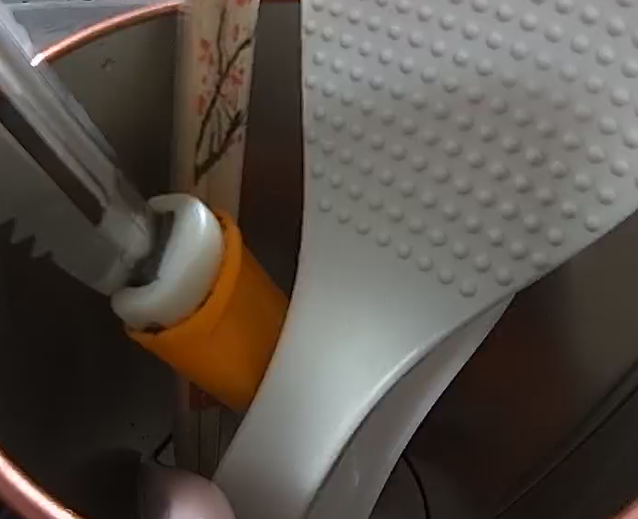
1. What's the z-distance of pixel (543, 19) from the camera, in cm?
6.2 centimeters
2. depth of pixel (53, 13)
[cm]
37.8 centimeters
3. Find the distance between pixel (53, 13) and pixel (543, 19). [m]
0.424 meters
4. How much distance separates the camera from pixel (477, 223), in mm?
75 millimeters
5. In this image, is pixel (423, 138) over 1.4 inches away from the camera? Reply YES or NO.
YES
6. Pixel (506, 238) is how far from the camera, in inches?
2.9 inches
